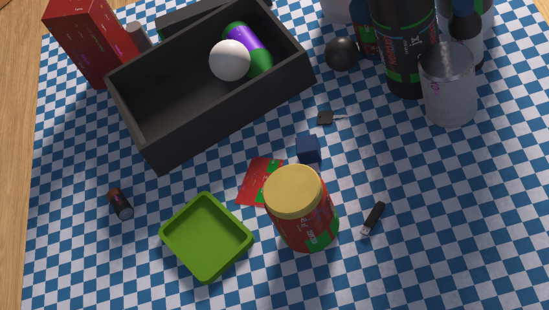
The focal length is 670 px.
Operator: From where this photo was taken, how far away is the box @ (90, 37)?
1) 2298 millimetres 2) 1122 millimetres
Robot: 2
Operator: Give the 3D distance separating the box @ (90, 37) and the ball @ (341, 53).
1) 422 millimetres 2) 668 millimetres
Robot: 1
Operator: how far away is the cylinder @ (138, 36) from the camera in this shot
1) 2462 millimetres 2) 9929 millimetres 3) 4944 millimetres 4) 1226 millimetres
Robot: 4
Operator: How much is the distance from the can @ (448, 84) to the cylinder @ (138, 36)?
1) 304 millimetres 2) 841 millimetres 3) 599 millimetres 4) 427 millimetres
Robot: 3
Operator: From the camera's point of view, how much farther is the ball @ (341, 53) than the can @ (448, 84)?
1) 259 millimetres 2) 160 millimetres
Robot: 2
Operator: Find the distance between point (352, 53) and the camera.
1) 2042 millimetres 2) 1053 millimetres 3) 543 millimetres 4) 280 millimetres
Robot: 2
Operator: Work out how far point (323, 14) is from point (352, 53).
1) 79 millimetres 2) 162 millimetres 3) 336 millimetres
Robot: 2
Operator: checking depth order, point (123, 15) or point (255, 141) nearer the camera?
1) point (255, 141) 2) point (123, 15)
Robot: 1
